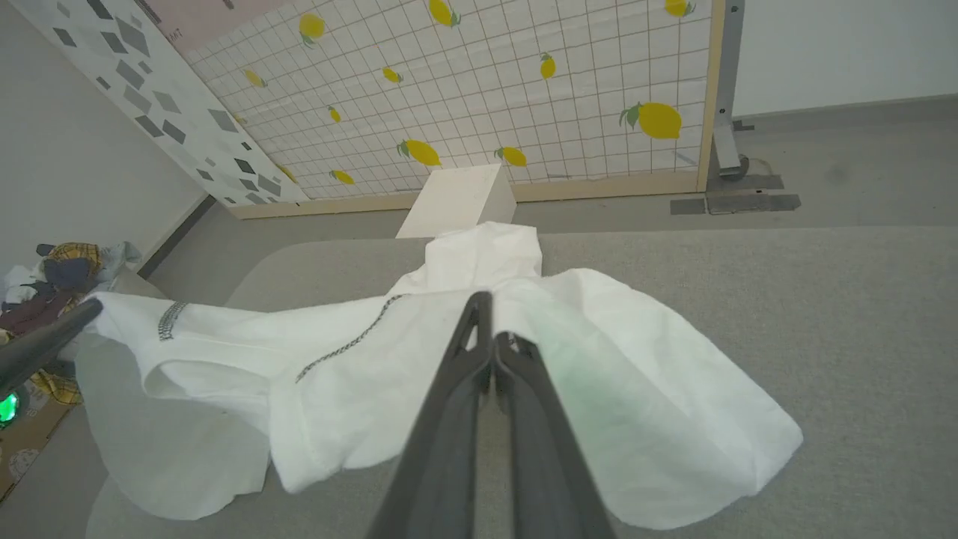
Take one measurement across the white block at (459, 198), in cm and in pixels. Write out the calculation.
Actual span ~ 26.7 cm
Edge pixels: (412, 208), (510, 189)
Apparent span = sqrt((510 - 412)**2 + (208 - 189)**2) = 100 px
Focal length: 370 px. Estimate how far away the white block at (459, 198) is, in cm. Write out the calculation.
Depth = focal length * actual span / apparent span = 370 * 26.7 / 100 = 98.8 cm
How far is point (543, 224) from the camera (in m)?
0.970
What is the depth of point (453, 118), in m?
0.900
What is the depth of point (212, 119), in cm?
114.2
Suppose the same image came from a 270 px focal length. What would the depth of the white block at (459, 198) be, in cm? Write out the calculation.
Depth = focal length * actual span / apparent span = 270 * 26.7 / 100 = 72.1 cm
